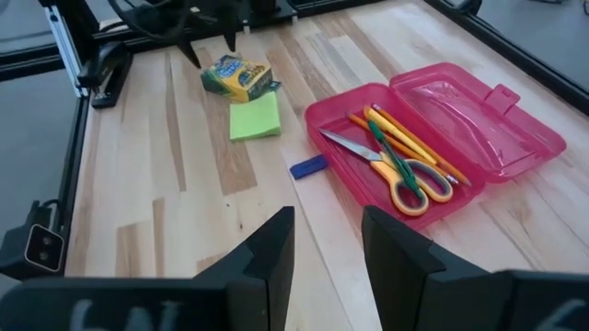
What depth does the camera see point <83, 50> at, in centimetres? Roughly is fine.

~56 cm.

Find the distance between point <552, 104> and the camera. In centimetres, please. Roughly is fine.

~46 cm.

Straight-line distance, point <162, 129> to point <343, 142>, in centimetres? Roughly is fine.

~28 cm.

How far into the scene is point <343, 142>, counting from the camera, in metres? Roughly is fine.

~0.42 m.

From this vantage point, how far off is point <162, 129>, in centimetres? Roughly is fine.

~47 cm.

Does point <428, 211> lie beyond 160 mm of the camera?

Yes.

